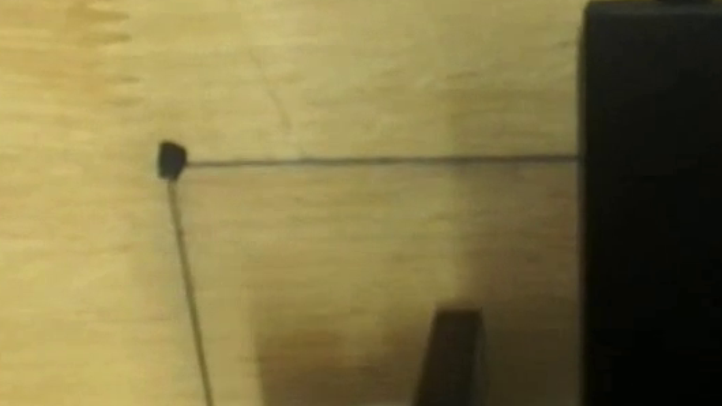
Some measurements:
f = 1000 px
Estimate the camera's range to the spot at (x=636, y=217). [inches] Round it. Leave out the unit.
5
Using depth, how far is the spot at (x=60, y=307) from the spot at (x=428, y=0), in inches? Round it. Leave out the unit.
3
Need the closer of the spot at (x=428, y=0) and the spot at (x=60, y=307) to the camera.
spot at (x=428, y=0)
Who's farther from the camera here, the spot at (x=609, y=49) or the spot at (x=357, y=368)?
spot at (x=357, y=368)
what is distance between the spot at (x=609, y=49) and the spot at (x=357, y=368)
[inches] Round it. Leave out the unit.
3
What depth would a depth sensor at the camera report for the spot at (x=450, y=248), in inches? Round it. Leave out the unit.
6
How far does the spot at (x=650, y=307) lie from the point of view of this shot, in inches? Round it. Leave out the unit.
6
